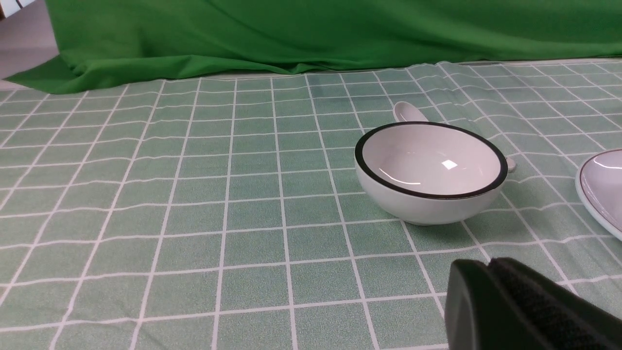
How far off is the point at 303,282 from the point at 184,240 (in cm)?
10.2

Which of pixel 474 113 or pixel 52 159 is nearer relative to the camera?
pixel 52 159

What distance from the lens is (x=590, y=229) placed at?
1.132ft

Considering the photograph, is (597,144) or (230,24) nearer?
(597,144)

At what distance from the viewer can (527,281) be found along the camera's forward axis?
0.324 feet

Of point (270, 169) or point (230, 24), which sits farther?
point (230, 24)

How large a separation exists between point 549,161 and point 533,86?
0.615 ft

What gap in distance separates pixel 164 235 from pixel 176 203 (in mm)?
41

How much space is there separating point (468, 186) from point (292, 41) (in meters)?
0.366

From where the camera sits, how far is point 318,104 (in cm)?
53.6

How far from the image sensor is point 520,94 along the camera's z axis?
21.72 inches

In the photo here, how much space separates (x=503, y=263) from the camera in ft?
0.361

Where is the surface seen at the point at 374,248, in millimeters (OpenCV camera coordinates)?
(47, 51, 331)

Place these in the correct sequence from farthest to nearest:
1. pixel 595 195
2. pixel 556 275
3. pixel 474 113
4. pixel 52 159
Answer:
pixel 474 113, pixel 52 159, pixel 595 195, pixel 556 275

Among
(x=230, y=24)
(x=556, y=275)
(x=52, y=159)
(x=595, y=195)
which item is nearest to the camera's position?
(x=556, y=275)

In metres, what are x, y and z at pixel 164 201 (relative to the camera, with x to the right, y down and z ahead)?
(-0.128, 0.019, 0.379)

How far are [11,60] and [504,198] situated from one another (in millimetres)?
718

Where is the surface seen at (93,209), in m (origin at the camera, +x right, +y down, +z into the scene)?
(-0.185, 0.025, 0.371)

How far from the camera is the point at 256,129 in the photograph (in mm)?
486

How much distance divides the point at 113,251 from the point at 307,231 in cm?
14.7

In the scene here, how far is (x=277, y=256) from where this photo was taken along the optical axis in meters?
0.324

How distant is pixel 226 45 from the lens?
0.605 m

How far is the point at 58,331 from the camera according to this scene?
27.3 cm
